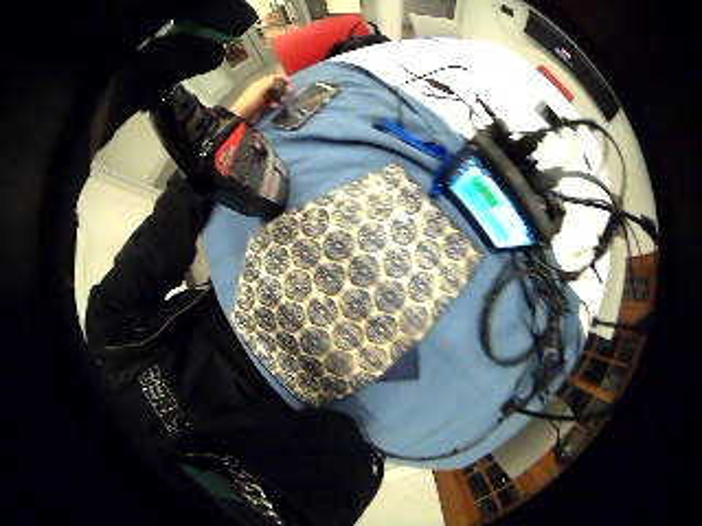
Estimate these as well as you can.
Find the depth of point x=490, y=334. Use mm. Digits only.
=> 175
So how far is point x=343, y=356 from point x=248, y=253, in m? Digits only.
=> 0.185
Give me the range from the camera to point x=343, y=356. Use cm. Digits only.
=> 18.7
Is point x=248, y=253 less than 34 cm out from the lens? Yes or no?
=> yes
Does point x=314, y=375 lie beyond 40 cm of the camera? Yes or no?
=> no
